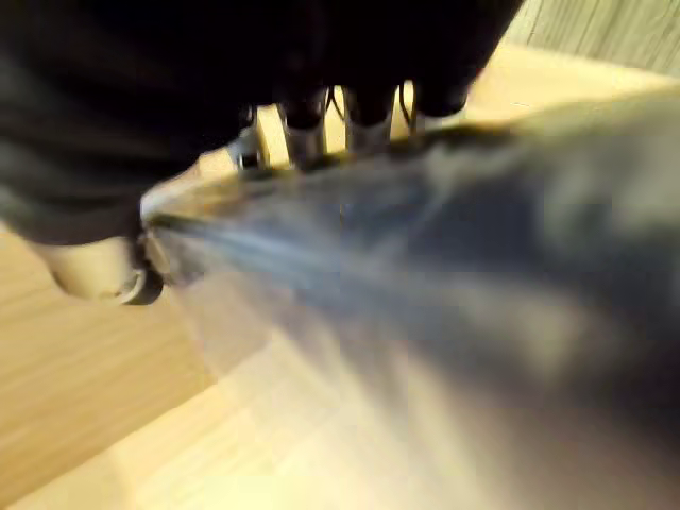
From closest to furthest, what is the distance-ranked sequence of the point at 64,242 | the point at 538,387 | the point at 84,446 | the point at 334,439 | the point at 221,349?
the point at 538,387 < the point at 64,242 < the point at 334,439 < the point at 221,349 < the point at 84,446

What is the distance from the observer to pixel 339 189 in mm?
67

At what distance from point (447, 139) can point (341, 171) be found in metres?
0.025

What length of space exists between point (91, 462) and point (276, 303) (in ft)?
1.243

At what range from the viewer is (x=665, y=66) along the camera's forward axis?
1.128ft

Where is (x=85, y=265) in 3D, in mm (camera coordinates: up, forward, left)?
(1, 64, 49)

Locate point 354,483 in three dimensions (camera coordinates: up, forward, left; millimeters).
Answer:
(-52, 78, -6)

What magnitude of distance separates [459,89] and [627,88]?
1.431 ft

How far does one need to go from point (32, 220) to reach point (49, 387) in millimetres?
277

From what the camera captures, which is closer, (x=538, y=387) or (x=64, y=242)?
(x=538, y=387)

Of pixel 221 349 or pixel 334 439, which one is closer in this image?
pixel 334 439

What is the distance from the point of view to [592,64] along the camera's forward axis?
366 mm

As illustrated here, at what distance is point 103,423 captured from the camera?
0.986 ft

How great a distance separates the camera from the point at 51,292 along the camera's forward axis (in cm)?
21.1

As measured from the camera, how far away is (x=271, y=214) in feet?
0.218

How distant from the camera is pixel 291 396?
9.1 centimetres

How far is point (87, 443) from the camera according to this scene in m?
0.303

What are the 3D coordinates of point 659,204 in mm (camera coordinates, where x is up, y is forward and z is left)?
(8, 39, -40)

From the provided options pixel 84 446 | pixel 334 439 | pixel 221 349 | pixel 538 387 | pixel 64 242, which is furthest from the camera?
pixel 84 446

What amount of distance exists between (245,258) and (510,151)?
0.168ft

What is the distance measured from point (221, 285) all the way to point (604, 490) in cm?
8.0

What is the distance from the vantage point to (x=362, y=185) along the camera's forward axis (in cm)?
6.8

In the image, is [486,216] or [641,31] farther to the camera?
[641,31]
